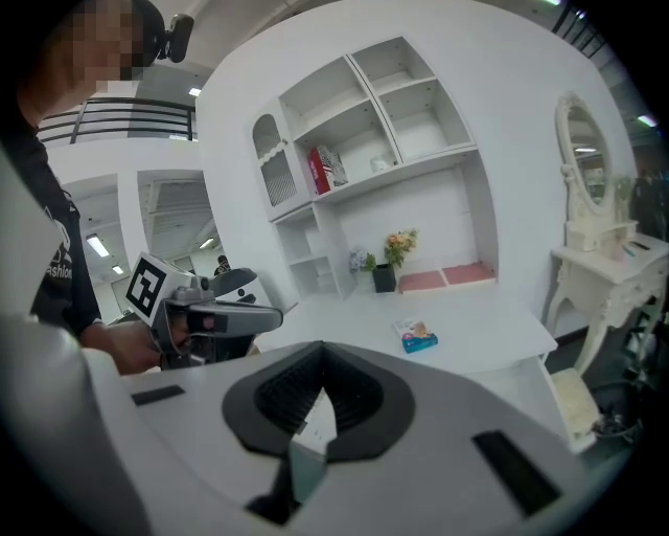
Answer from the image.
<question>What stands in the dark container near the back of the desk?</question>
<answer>Flowers with green leaves stand in the dark container.</answer>
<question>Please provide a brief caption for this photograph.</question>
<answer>White desk and shelves beside a dressing table</answer>
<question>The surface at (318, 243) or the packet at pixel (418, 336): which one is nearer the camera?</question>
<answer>the packet at pixel (418, 336)</answer>
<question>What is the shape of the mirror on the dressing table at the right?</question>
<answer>The mirror is oval.</answer>
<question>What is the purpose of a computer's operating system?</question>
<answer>An operating system manages the computer's hardware and provides services to the programs that run on it.</answer>
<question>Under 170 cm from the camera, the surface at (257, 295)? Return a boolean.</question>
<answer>true</answer>
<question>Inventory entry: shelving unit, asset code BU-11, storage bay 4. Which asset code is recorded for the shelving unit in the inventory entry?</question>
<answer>The recorded asset code is BU-11.</answer>
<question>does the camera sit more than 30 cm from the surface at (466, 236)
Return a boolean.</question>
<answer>true</answer>
